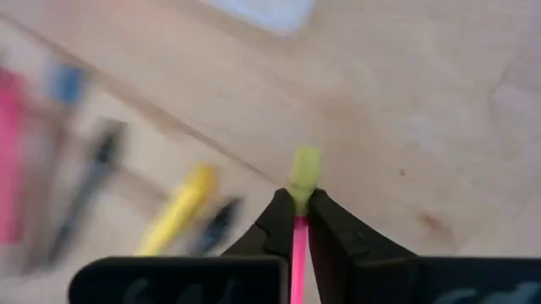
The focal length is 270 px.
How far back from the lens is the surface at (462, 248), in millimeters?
143mm.

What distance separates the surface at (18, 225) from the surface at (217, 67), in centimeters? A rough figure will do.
20cm.

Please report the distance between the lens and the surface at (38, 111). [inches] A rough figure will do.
8in.

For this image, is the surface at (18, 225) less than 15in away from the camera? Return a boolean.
True

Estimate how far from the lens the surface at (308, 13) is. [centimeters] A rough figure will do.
14cm.

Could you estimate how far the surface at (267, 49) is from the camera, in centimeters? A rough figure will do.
15cm.

